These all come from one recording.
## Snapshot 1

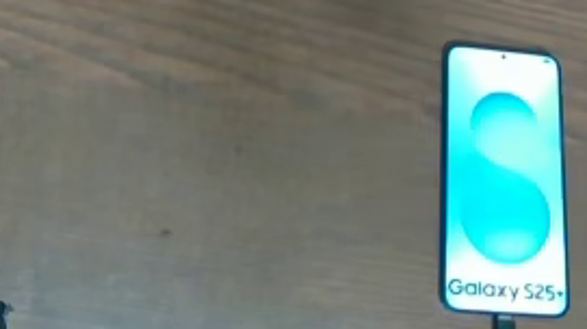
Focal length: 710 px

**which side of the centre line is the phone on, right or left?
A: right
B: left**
A

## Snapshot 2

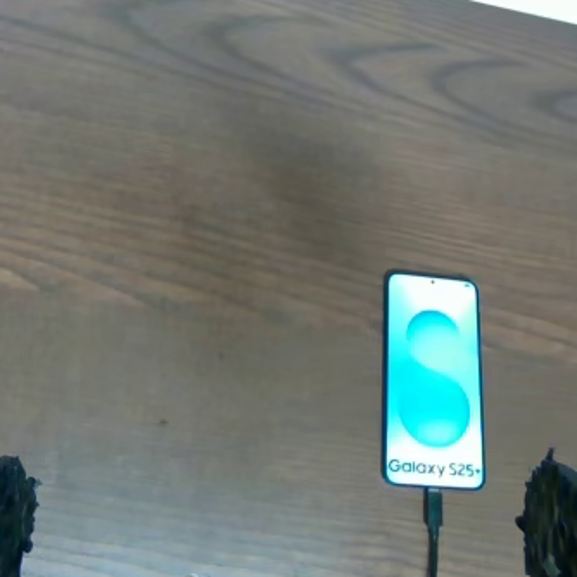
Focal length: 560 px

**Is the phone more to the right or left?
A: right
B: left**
A

